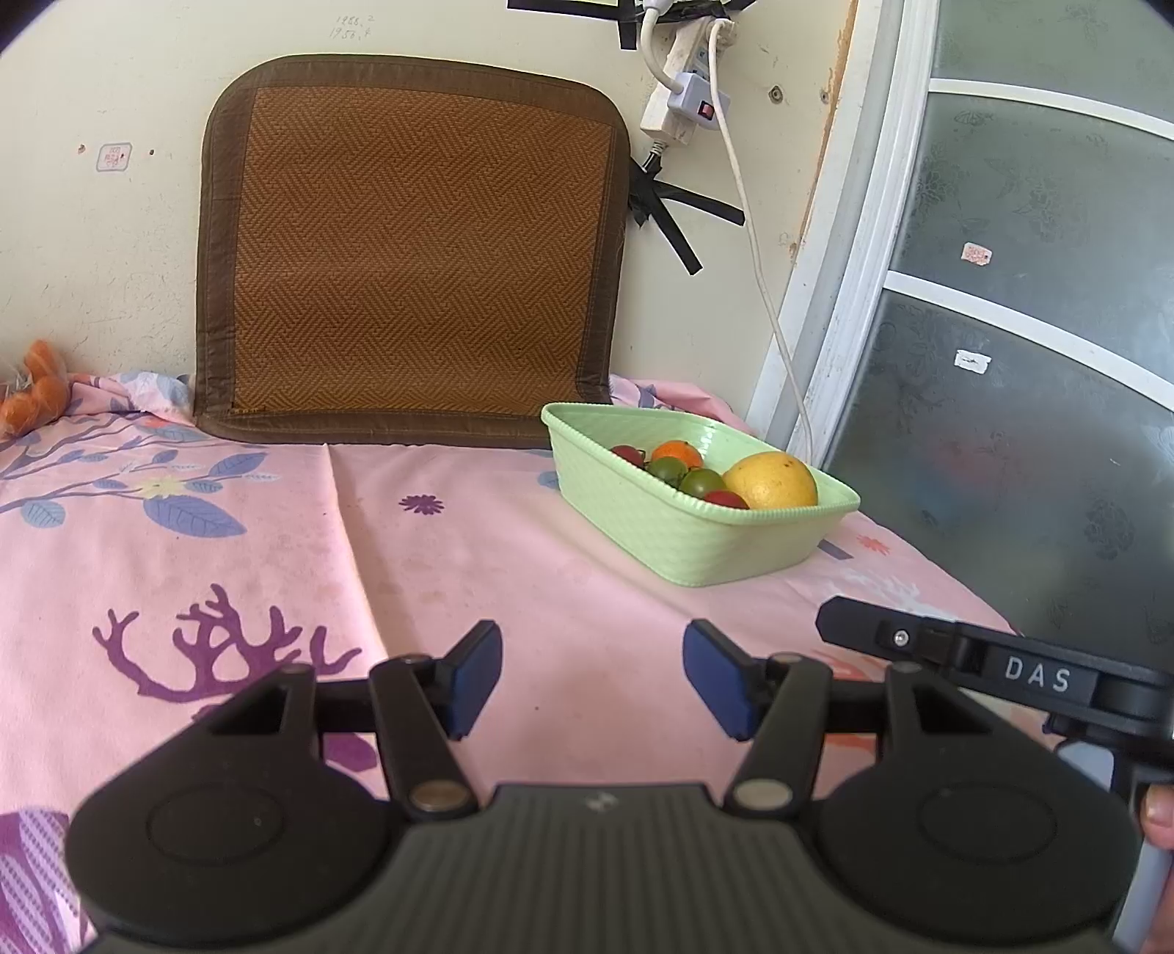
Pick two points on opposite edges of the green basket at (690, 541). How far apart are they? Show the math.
Actual size ~ 18.0 cm
Opposite edges: (548, 427), (806, 556)
Apparent size = sqrt((806 - 548)**2 + (556 - 427)**2) = 288 px
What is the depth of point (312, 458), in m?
0.32
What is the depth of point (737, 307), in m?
0.62
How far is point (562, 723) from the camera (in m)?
0.18
